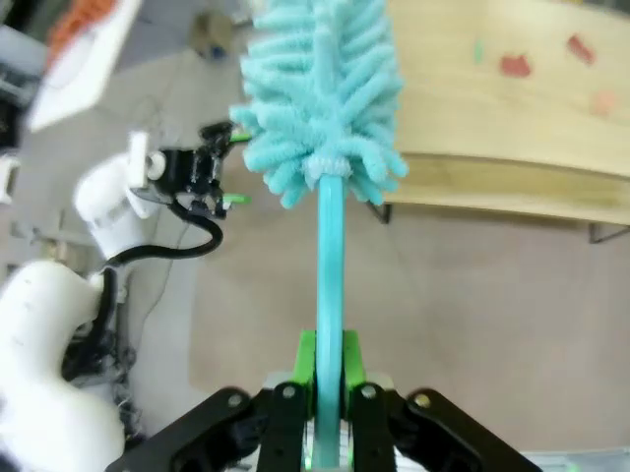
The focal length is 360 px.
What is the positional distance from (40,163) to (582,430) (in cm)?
225.2

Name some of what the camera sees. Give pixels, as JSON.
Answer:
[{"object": "teal fluffy duster", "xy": [321, 89]}]

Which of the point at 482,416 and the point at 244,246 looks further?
the point at 244,246

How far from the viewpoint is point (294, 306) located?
2.290ft

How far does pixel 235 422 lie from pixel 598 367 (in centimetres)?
61.5

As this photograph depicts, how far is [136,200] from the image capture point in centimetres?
53.3

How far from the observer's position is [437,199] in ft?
1.459

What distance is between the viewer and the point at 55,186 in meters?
1.310

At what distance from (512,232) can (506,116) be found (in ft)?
1.119

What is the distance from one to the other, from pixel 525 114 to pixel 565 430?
52.9 cm

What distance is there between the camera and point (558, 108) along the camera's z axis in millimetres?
223

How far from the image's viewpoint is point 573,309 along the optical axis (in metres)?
0.461

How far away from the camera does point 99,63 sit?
865 millimetres

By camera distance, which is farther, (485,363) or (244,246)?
(244,246)

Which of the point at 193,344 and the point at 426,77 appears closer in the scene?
the point at 426,77

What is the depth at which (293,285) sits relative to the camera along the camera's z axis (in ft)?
2.305

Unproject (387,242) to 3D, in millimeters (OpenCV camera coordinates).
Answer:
(141, -8, 624)

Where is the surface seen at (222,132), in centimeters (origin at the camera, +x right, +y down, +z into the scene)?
(-14.0, -19.1, 56.5)
